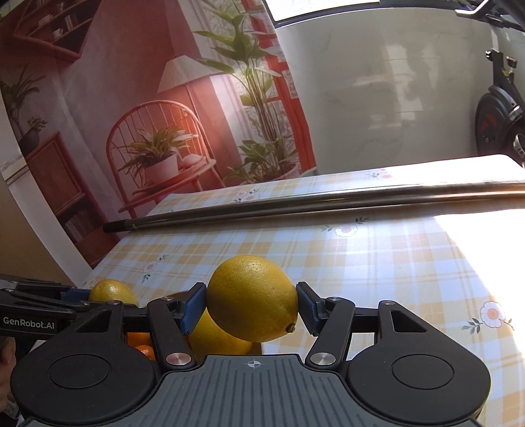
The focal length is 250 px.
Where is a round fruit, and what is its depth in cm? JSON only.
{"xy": [250, 297], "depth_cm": 11.8}
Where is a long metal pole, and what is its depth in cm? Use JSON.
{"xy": [394, 194], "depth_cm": 30.0}
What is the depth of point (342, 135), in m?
1.244
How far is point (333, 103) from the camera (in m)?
1.155
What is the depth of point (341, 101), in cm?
113.3
